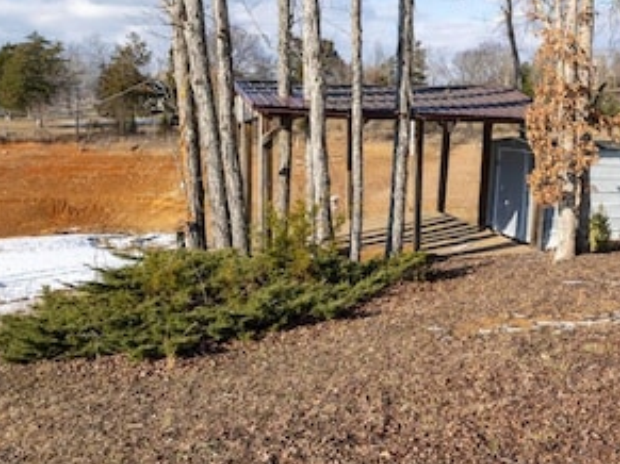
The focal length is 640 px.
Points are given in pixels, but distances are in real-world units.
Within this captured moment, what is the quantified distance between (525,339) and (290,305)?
2292 millimetres

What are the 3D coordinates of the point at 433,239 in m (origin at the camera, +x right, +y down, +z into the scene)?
(2.33, 0.14, 11.89)

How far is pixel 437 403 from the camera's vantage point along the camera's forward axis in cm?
377

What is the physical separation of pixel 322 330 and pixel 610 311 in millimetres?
2523

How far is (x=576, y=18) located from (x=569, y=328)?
432 cm

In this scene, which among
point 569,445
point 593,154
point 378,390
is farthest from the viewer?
point 593,154

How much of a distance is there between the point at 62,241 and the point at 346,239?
21.5 ft

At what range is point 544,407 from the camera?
3447 mm

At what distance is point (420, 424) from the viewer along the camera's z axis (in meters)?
3.54

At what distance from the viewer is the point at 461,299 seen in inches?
255

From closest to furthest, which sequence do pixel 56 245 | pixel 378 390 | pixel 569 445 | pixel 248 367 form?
1. pixel 569 445
2. pixel 378 390
3. pixel 248 367
4. pixel 56 245

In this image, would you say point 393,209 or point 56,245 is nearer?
point 393,209

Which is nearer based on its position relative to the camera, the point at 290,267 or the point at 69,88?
the point at 290,267

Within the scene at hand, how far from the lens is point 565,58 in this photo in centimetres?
722

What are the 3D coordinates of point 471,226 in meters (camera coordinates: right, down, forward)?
(3.37, -0.10, 13.07)

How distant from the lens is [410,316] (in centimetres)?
603

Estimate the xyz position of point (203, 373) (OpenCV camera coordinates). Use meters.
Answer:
(-0.73, 1.02, 5.13)

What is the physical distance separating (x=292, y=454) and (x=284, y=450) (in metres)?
0.08

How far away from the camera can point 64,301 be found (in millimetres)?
6392

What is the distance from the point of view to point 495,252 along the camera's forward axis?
10177 mm

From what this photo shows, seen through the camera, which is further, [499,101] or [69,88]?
[69,88]

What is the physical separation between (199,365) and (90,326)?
1080 mm

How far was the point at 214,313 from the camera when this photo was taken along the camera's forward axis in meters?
5.81
